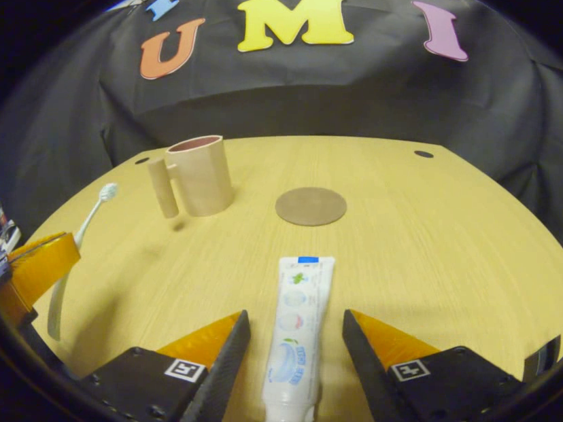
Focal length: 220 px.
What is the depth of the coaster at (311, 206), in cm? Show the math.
Physical span ≈ 9.4 cm
Edge pixels: (275, 206), (347, 206)
Span in the image = 347 − 275 = 72 px
Distance = focal length × physical span / span in the image = 220 × 9.4 / 72 = 28.7 cm
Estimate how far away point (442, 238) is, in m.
0.221
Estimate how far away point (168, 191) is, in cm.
22.1
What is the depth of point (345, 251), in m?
0.215
